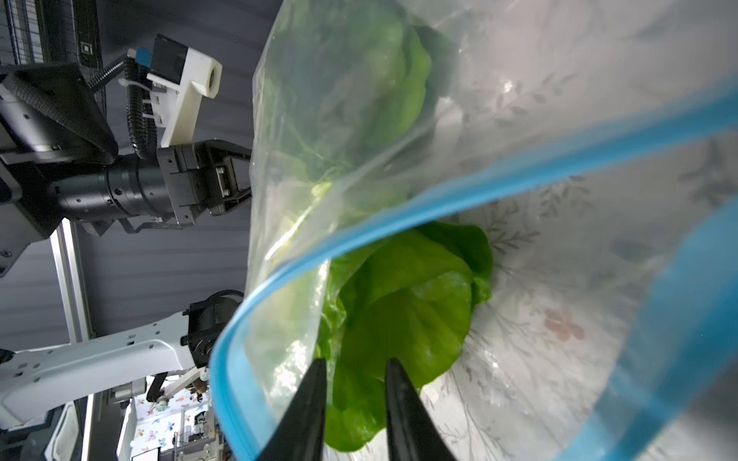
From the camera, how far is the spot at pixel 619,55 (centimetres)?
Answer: 9.7 centimetres
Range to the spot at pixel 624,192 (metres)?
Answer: 0.096 metres
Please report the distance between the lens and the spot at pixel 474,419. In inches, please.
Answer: 5.8 inches
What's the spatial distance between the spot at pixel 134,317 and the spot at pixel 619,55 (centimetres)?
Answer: 86.3 centimetres
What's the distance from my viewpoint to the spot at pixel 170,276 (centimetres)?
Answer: 62.6 centimetres
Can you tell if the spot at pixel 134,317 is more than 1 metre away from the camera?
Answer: No
